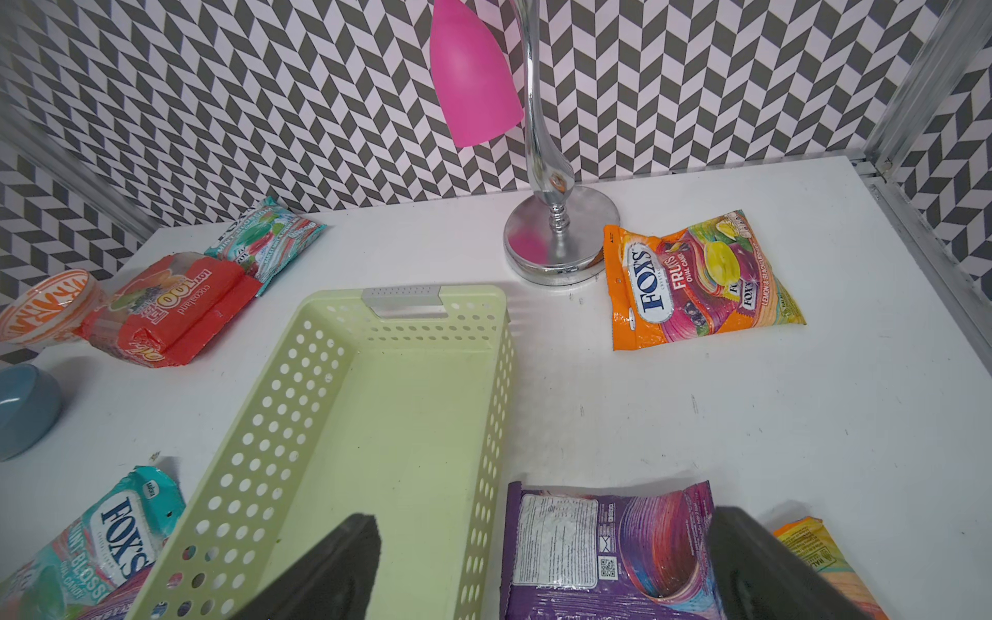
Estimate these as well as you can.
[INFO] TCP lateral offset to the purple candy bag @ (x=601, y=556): 49mm to the right
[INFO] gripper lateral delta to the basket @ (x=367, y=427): 160mm to the left
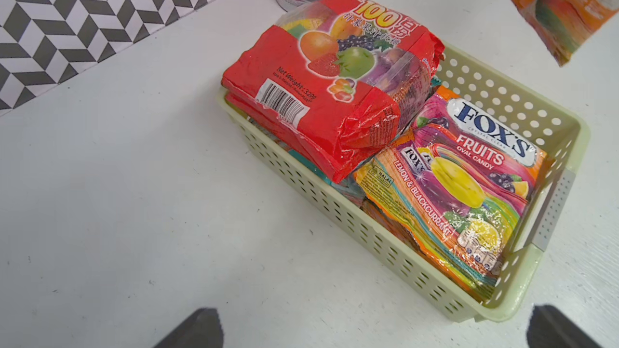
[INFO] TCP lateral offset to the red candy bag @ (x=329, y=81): 22mm to the left
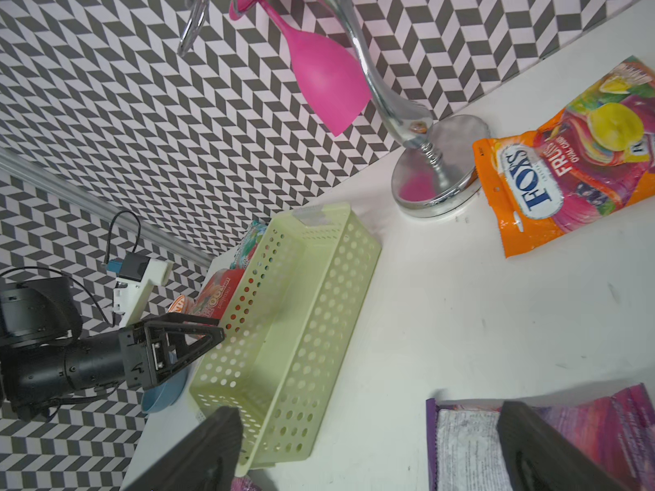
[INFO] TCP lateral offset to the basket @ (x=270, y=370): 132mm to the left
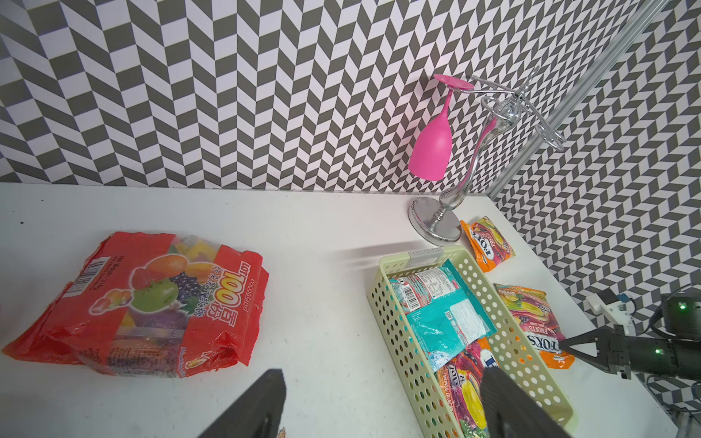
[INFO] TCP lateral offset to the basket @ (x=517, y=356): 250mm to the right
